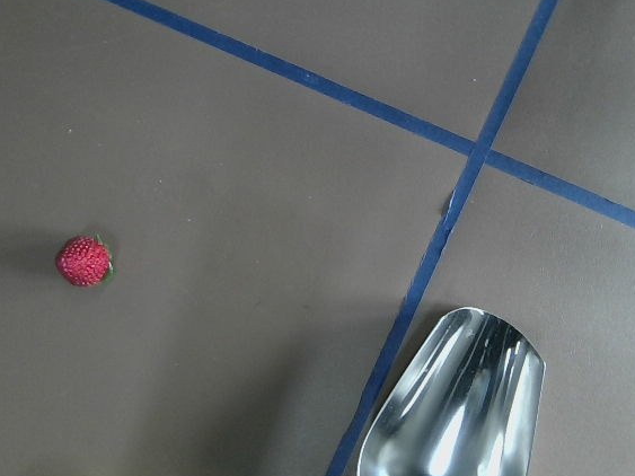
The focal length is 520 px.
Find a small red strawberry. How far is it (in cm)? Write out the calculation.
Position in the image: (85, 265)
Edge pixels: (73, 238), (94, 284)
Apparent size = √((94 − 73)² + (284 − 238)²) = 51 px
Physical size ≈ 3.2 cm
Distance = focal length × physical size ÷ apparent size = 520 × 3.2 ÷ 51 = 32.6 cm
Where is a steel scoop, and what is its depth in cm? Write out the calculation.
Position in the image: (448, 442)
Edge pixels: (385, 403), (534, 428)
Apparent size = √((534 − 385)² + (428 − 403)²) = 151 px
Physical size ≈ 9.4 cm
Distance = focal length × physical size ÷ apparent size = 520 × 9.4 ÷ 151 = 32.4 cm
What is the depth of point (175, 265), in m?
0.348
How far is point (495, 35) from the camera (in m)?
0.333
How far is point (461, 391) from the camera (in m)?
0.320
